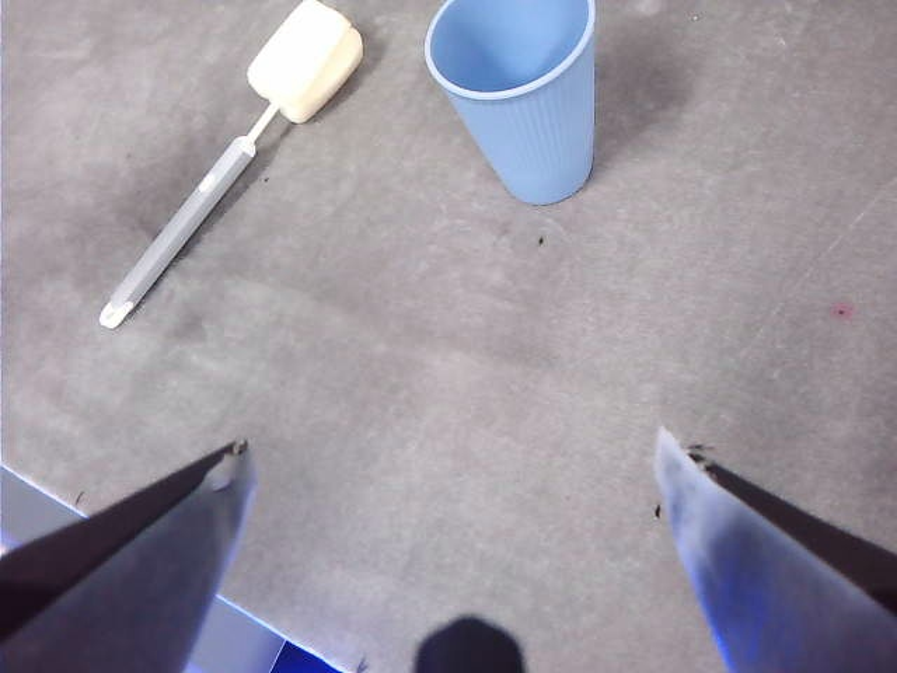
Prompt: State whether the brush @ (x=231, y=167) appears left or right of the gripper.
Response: left

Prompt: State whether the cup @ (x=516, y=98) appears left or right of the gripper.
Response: right

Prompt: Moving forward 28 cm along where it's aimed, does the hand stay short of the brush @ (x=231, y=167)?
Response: yes

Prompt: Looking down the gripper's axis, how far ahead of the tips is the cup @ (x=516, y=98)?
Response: 19.1 cm

